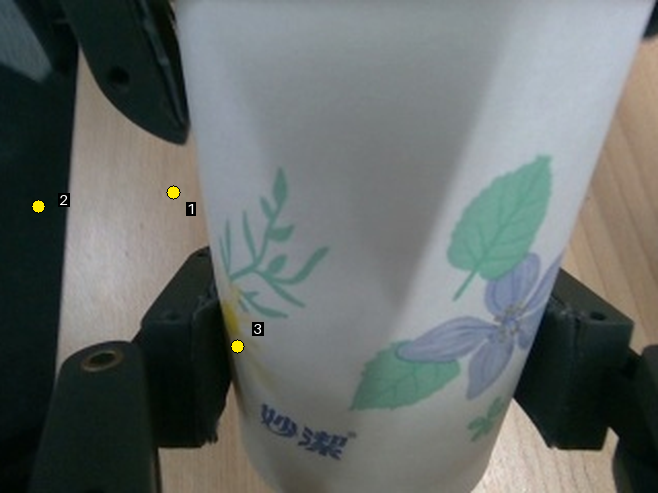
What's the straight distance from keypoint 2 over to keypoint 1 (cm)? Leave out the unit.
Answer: 8.5
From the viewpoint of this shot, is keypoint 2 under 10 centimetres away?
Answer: no
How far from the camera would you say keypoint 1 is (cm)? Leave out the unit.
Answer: 17.6
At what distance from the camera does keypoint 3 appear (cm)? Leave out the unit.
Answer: 6.3
